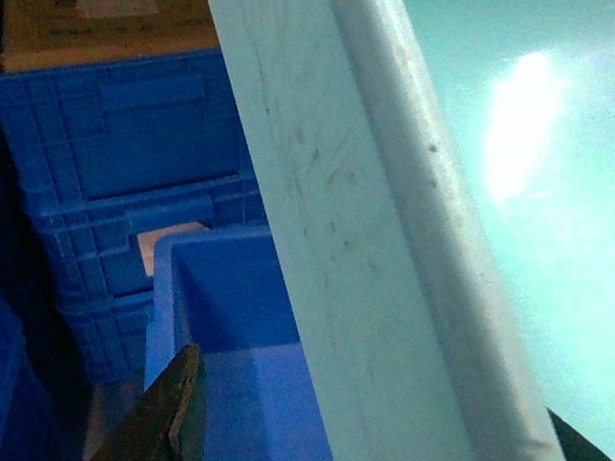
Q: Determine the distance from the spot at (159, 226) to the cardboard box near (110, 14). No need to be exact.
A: 26cm
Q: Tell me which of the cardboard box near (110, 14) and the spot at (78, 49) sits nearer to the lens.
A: the spot at (78, 49)
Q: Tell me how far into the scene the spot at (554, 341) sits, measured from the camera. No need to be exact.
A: 17cm
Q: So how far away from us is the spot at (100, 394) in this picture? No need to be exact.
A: 75cm
